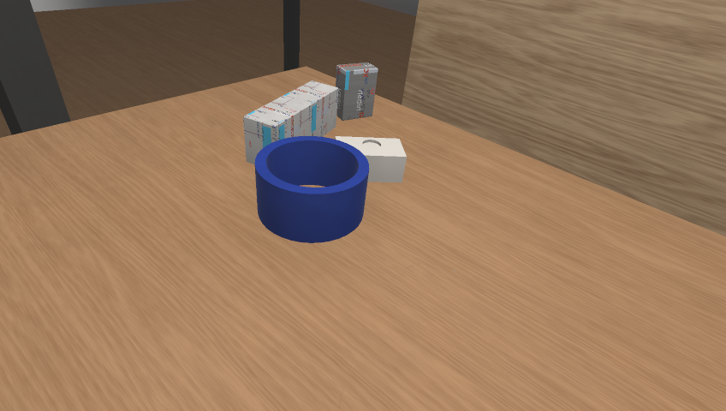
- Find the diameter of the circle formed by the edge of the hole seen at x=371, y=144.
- 1.9 cm
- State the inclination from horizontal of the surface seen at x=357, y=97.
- 90 deg
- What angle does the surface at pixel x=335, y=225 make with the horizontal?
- 90 deg
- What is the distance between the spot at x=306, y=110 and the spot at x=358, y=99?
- 11.1 cm
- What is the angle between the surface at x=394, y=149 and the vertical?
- 90 deg
